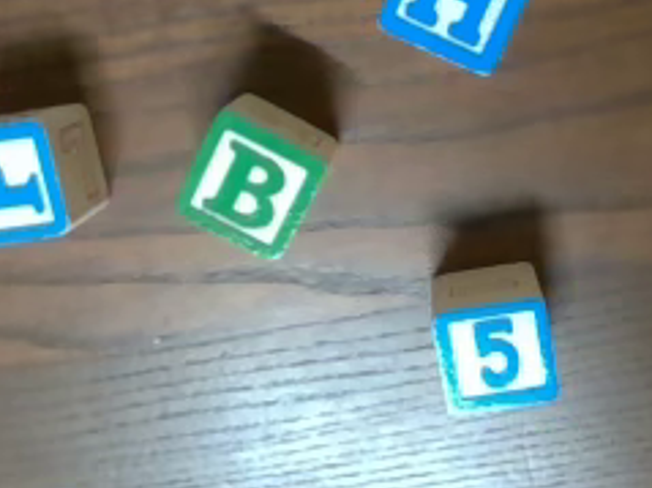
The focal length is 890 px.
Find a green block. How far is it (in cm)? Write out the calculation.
Position in the image: (257, 181)
Endpoints: (202, 149), (310, 203)
Apparent span = √((310 − 202)² + (203 − 149)²) = 121 px
Real span ≈ 2.9 cm
Distance = focal length × real span ÷ apparent span = 890 × 2.9 ÷ 121 = 21.3 cm
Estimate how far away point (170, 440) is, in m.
0.273
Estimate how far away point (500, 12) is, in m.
0.210
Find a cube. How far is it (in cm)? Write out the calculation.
Position in the image: (20, 173)
Endpoints: (6, 117), (37, 241)
Apparent span = √((37 − 6)² + (241 − 117)²) = 128 px
Real span ≈ 3.2 cm
Distance = focal length × real span ÷ apparent span = 890 × 3.2 ÷ 128 = 22.2 cm
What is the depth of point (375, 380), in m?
0.269
